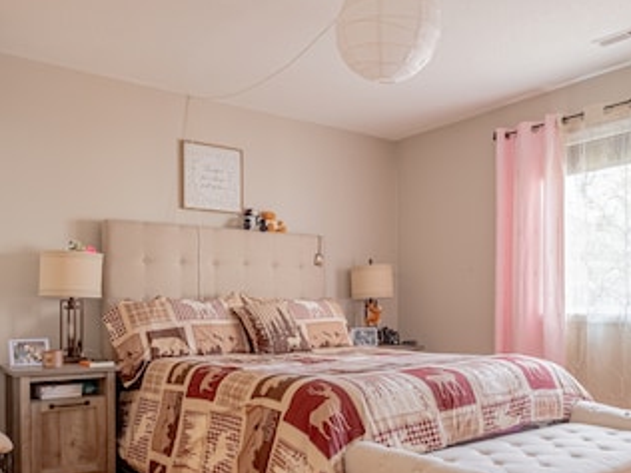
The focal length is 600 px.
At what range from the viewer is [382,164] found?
5.34m

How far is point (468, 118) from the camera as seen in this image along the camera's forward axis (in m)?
4.82

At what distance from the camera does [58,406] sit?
119 inches

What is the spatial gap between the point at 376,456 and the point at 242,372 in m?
0.87

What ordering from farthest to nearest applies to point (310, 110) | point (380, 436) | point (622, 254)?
point (310, 110) → point (622, 254) → point (380, 436)

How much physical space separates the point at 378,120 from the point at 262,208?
47.1 inches

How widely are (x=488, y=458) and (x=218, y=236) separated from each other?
2532 millimetres

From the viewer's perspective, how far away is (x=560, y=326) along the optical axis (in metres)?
3.89

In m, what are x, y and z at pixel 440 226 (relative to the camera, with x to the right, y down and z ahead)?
(1.02, -0.06, 4.97)

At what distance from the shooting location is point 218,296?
13.3 feet

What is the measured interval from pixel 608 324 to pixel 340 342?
1.68m

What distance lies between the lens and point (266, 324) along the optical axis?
11.7ft

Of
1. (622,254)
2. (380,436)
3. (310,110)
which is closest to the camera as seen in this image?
(380,436)

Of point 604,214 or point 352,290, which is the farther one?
point 352,290

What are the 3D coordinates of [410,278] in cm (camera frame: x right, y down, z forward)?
(82, 38, 520)

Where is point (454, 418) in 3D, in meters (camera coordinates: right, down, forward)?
(0.54, 0.72, 2.28)

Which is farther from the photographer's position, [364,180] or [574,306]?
[364,180]

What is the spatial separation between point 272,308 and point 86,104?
1690 mm

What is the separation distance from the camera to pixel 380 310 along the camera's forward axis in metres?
5.04

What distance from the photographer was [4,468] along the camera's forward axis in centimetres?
269

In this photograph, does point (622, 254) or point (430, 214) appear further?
point (430, 214)

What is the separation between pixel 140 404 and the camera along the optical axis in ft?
10.1

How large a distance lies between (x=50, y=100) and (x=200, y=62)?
0.91 metres
